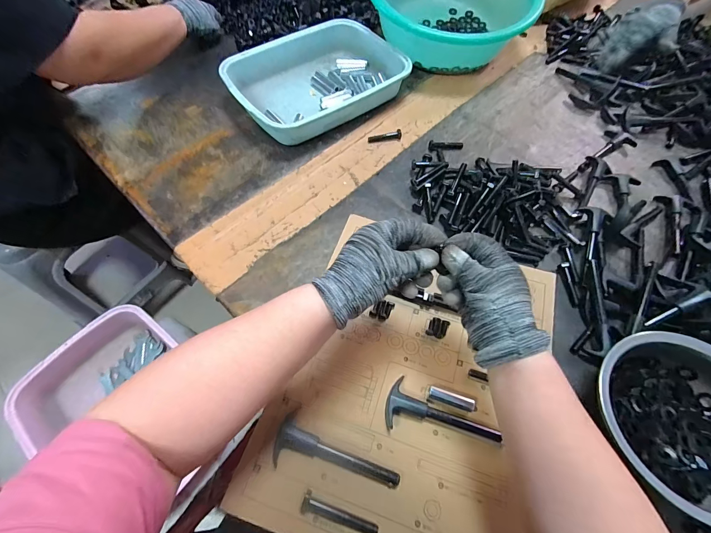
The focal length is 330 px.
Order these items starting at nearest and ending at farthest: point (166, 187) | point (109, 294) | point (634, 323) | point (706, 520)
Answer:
point (706, 520)
point (634, 323)
point (166, 187)
point (109, 294)

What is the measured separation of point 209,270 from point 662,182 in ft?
2.512

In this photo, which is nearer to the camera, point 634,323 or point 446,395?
point 446,395

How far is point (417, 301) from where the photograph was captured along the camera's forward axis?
434 mm

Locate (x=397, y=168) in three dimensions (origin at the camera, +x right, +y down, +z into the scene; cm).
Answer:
(7.3, -17.0, 56.9)

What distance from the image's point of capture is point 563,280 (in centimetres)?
46.9

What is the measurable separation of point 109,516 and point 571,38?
3.594ft

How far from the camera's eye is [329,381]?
1.250 ft

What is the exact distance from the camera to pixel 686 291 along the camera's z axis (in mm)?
442

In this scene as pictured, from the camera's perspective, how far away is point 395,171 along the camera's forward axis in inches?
22.25

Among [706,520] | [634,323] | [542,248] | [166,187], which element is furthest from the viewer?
[166,187]

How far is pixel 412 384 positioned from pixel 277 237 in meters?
0.280

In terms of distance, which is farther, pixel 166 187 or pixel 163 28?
pixel 163 28

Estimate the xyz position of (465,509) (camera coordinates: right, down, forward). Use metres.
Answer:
(0.108, 0.240, 0.323)

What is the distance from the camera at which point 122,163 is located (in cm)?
57.0

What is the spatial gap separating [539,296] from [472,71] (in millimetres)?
526

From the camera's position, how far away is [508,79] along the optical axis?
712mm

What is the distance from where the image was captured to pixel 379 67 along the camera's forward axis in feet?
2.250

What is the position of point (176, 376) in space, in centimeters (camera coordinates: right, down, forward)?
(-12.4, 7.6, 22.7)

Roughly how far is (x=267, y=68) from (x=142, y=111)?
0.866 ft

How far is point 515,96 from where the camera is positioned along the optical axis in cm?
68.3

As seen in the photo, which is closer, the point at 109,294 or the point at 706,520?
the point at 706,520

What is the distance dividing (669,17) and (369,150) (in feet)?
2.199
